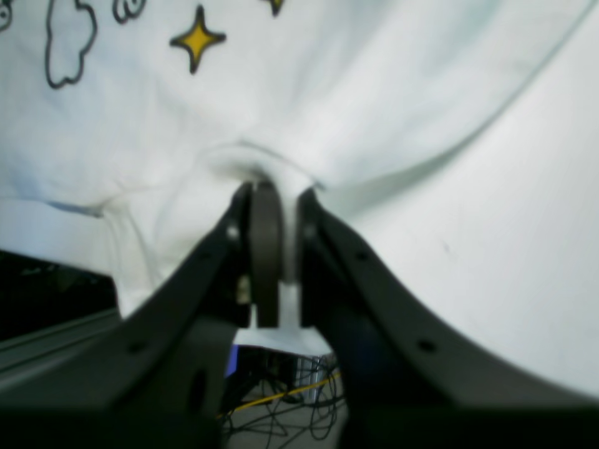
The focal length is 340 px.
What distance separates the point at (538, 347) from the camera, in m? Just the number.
0.131
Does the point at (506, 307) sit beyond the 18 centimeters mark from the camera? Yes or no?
No
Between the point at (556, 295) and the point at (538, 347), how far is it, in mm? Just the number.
21
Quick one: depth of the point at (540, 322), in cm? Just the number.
13.1
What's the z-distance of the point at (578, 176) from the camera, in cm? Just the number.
12.5
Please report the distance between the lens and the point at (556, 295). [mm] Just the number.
129
